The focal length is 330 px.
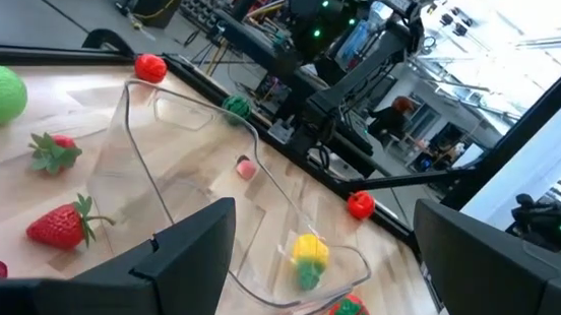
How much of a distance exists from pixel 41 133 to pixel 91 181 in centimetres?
6.2

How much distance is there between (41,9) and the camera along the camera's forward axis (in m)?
2.415

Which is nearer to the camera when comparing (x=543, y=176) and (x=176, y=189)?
(x=176, y=189)

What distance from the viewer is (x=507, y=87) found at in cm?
380.5

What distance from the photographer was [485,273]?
0.071 metres

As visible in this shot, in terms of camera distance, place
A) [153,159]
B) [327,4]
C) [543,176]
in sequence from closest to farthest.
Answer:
1. [153,159]
2. [327,4]
3. [543,176]

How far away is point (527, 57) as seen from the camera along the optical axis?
3.659 m

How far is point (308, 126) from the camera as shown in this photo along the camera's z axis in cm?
76.0

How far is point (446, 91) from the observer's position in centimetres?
414.8

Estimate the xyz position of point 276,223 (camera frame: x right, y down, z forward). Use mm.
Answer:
(-5, 97, 492)

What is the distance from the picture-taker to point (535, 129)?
0.652 metres

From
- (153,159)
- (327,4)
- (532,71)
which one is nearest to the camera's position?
(153,159)

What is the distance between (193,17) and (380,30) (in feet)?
12.749

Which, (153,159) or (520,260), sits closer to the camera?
(520,260)

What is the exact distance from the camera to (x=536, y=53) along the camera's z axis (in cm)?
361.7

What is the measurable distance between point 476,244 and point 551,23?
476.4 centimetres

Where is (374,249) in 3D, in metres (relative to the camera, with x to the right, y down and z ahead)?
(0.182, 0.177, 0.628)

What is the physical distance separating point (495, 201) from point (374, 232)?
11.140 feet

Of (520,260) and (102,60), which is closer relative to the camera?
(520,260)

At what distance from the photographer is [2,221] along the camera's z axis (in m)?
0.213

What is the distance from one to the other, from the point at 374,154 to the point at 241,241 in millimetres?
680

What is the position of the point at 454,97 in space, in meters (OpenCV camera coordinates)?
(2.253, -0.782, 4.119)

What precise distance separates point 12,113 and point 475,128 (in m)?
4.644
